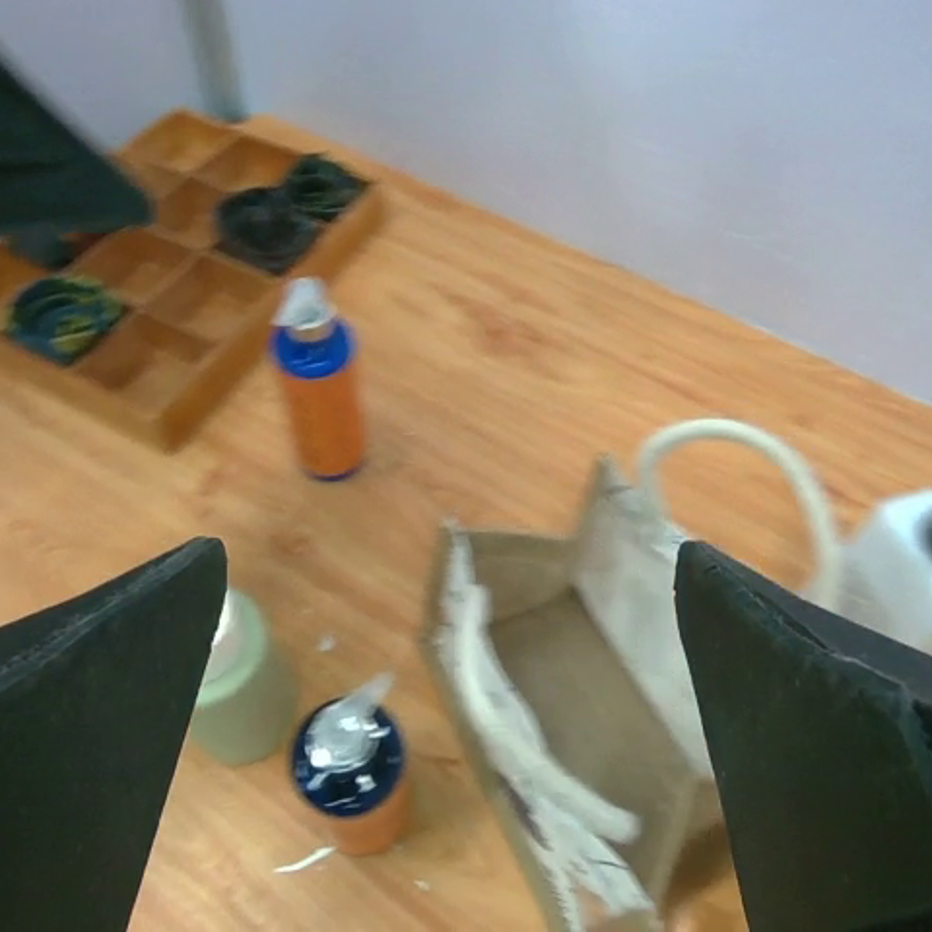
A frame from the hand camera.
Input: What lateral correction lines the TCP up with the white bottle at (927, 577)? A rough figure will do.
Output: Right 25 centimeters
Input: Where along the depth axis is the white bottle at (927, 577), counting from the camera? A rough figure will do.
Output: Roughly 40 centimeters
